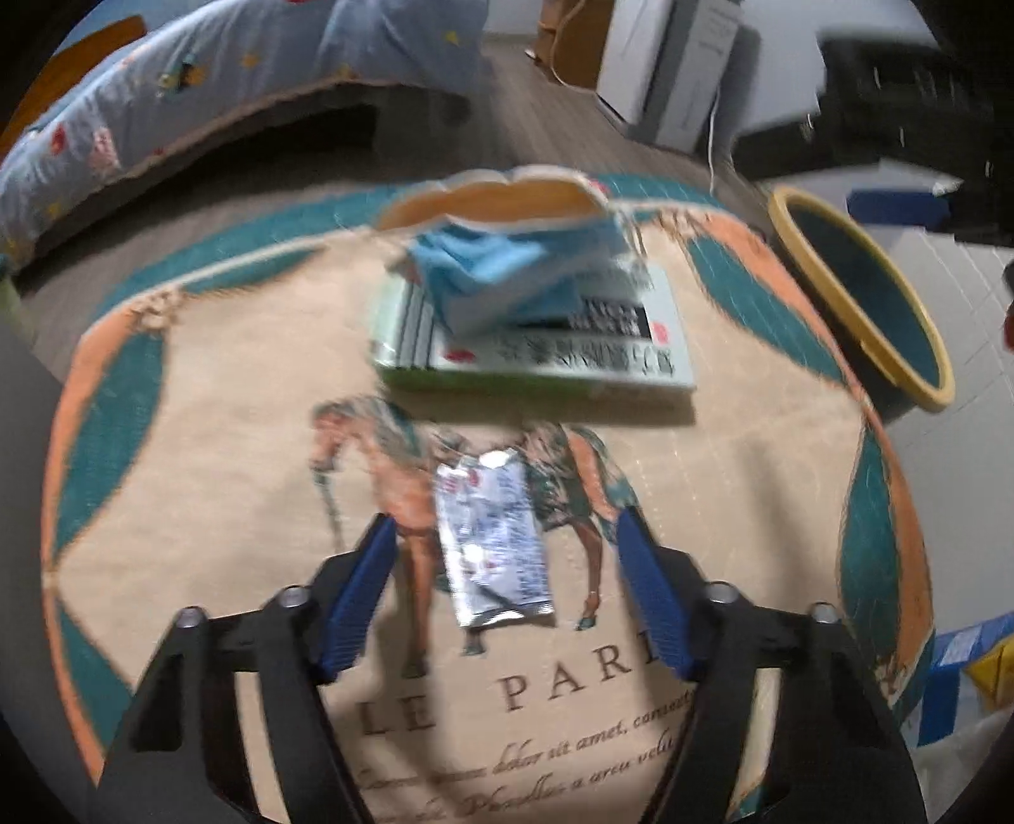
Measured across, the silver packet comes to 3.2 cm.
